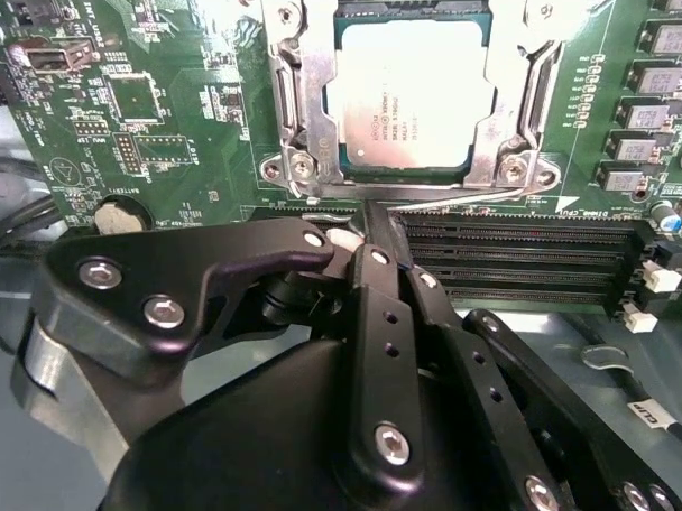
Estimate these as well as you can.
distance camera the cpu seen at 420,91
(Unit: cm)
Its depth is about 13.0 centimeters.

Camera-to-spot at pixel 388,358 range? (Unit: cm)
8.0 centimeters or so.

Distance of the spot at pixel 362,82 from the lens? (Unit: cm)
The spot at pixel 362,82 sits about 13.1 centimeters away.

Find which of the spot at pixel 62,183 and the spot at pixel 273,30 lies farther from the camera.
I think the spot at pixel 62,183.

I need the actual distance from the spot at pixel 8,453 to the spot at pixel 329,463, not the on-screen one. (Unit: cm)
roughly 14.8 centimeters

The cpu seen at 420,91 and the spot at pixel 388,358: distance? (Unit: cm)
approx 8.5 centimeters

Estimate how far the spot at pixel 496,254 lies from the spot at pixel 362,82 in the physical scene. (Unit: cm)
Somewhere around 8.4 centimeters.

